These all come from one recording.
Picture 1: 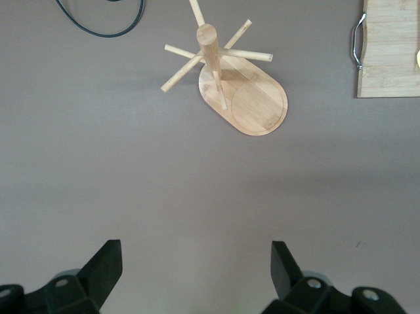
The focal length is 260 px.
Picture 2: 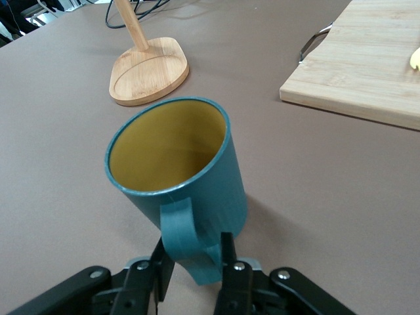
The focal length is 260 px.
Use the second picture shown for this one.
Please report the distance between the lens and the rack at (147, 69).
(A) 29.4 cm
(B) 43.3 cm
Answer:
(B)
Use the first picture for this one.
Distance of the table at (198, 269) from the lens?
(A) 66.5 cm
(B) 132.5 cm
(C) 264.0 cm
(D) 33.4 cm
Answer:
(A)
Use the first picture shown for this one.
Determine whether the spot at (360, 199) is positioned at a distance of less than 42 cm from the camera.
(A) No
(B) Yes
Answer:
(A)
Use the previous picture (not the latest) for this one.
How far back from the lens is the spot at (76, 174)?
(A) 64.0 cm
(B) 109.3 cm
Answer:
(A)
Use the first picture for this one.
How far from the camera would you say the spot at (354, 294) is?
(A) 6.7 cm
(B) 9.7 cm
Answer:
(B)
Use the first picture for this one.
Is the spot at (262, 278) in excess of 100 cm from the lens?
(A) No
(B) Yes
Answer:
(A)
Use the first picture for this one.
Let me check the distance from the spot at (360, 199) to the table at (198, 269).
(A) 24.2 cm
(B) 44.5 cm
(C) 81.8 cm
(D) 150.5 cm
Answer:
(B)
